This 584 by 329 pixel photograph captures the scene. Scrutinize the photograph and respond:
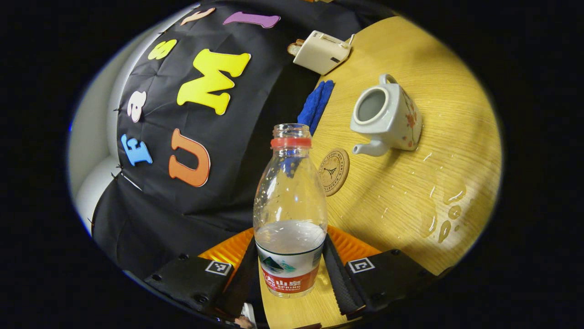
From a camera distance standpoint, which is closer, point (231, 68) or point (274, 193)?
point (274, 193)

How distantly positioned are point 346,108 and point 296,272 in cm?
32.4

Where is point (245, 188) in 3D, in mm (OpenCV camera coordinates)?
(-222, 109, 677)

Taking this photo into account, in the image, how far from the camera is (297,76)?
20.68 inches

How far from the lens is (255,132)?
0.589 meters

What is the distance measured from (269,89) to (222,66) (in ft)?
0.875

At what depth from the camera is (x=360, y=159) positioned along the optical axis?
194 millimetres

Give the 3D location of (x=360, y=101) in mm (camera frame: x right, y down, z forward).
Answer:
(71, -77, 123)

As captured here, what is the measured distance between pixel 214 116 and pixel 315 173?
62.2 cm

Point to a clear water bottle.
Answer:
[290,205]

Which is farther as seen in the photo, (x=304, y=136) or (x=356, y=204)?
(x=356, y=204)

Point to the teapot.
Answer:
(388, 114)

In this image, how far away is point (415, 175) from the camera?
0.103 metres

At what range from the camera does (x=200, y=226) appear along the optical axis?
0.686 m

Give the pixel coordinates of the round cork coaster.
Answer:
(333, 171)

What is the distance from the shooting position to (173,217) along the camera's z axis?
2.076 feet

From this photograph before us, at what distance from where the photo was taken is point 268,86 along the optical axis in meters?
0.520

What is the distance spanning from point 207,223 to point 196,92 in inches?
31.84

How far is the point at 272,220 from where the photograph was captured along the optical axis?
0.089 metres
